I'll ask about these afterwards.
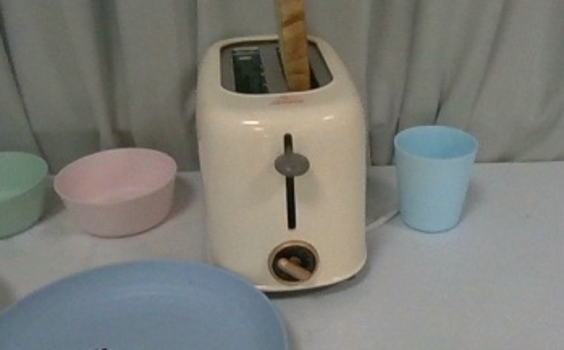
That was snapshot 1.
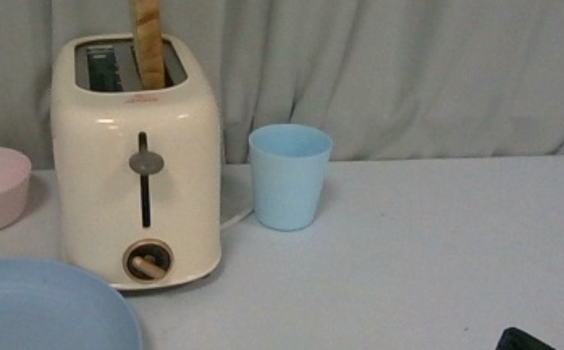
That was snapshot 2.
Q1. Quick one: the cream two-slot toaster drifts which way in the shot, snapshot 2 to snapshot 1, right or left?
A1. right

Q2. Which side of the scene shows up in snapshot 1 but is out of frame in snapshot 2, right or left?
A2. left

